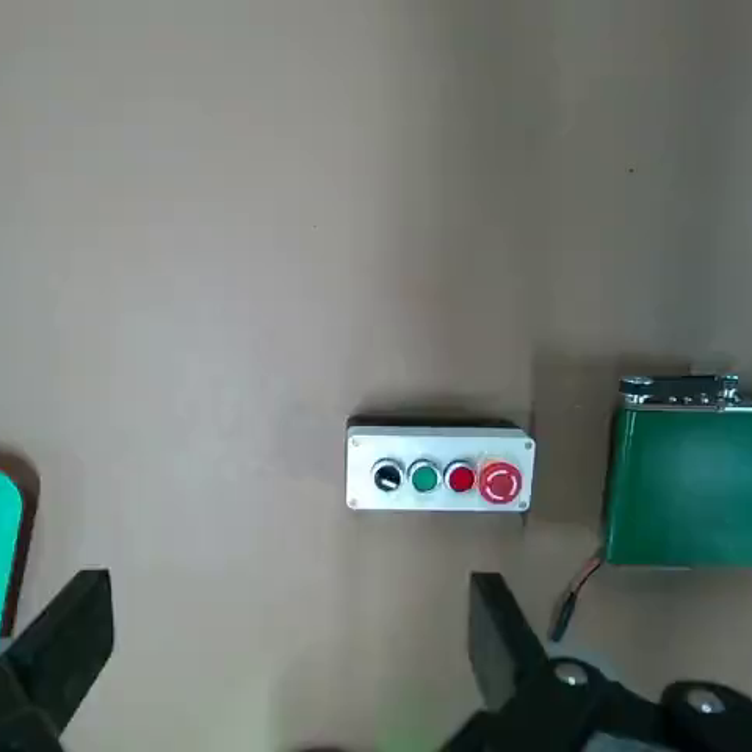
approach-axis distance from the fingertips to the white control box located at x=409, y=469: 0.390 m
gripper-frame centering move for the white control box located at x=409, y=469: right 0.076 m / down 0.075 m
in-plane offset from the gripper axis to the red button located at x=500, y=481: right 0.156 m / down 0.084 m
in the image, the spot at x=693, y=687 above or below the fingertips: below
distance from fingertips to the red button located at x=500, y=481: 0.418 m
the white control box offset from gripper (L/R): right 0.076 m
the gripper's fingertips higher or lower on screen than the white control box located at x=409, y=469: lower
